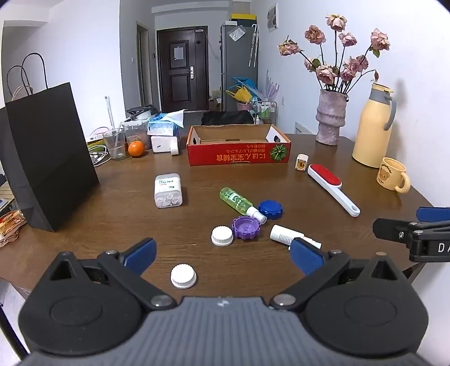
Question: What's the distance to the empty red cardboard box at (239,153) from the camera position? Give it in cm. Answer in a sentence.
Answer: Along the camera's viewing axis, the empty red cardboard box at (239,153) is 65.0 centimeters out.

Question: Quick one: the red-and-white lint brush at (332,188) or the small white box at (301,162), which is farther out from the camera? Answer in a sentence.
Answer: Depth comparison of the small white box at (301,162) and the red-and-white lint brush at (332,188): the farther is the small white box.

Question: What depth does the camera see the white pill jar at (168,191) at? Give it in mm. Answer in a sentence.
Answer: Measured from the camera, the white pill jar at (168,191) is 468 millimeters away.

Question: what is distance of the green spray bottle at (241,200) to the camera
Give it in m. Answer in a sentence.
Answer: From where the picture was taken, the green spray bottle at (241,200) is about 0.451 meters away.

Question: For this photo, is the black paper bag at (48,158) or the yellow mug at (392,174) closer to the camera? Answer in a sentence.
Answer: Of the black paper bag at (48,158) and the yellow mug at (392,174), the camera is closer to the black paper bag.

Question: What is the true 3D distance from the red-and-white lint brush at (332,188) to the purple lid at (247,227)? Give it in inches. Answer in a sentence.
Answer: A string stretched from the red-and-white lint brush at (332,188) to the purple lid at (247,227) would measure 10.6 inches.

